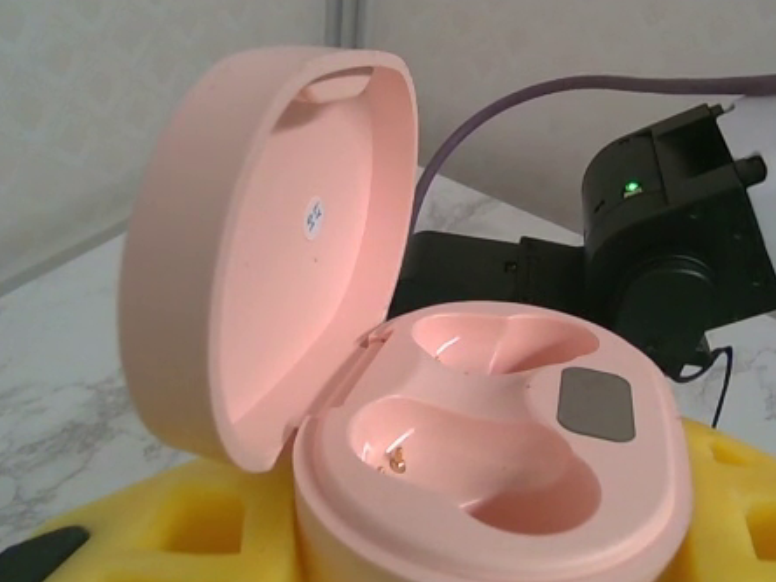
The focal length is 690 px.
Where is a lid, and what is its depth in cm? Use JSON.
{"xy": [273, 210], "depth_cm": 7.1}
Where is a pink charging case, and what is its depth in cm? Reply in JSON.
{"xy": [490, 453], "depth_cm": 7.0}
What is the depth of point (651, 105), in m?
0.71
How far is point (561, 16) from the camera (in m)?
0.71
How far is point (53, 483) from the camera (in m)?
0.41
